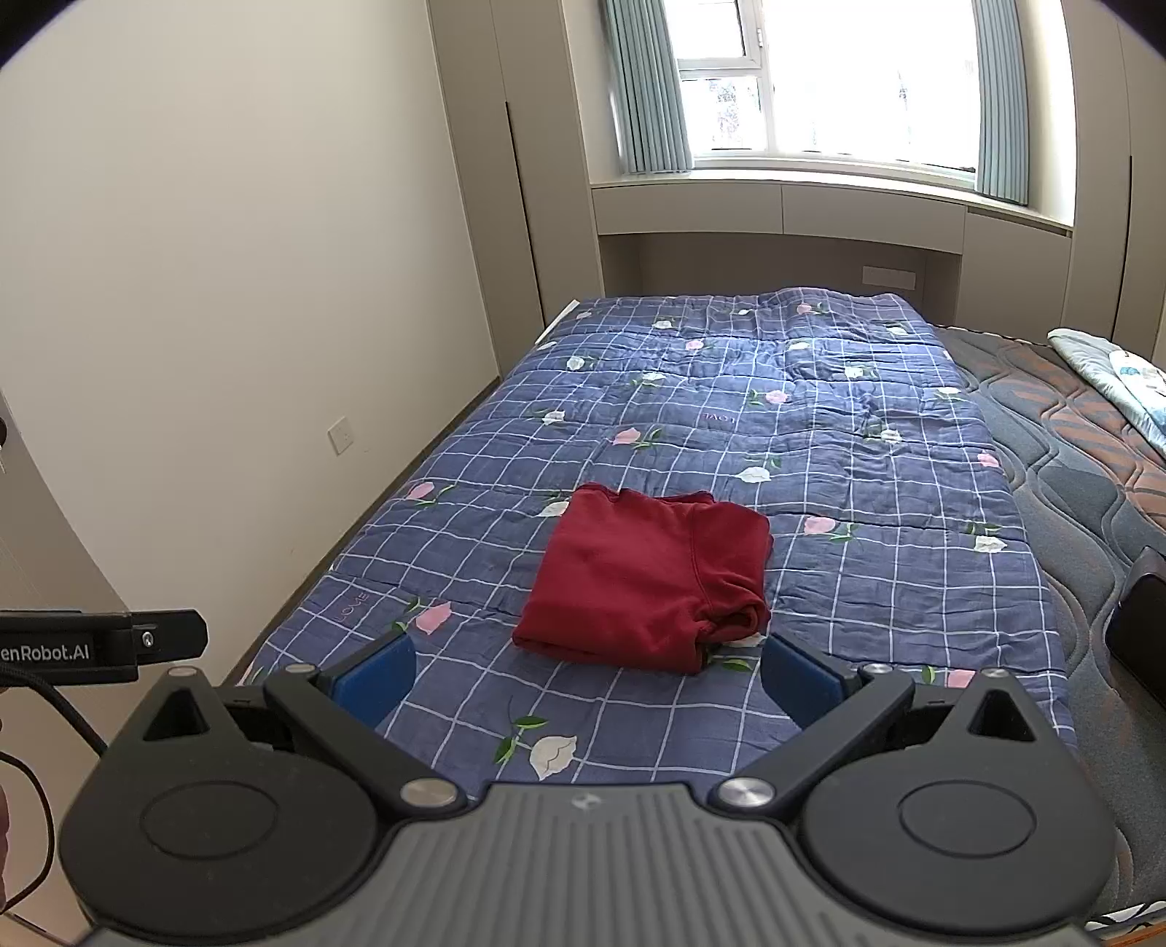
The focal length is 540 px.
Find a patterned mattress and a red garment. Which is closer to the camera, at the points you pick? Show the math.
Patterned mattress: pixel (1030, 399), depth ≈ 91.5 cm
Red garment: pixel (646, 583), depth ≈ 58.0 cm
Comparison: 58.0 < 91.5
Answer: red garment
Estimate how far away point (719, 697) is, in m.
0.497
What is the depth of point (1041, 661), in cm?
42.6
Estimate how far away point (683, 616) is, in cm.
53.0
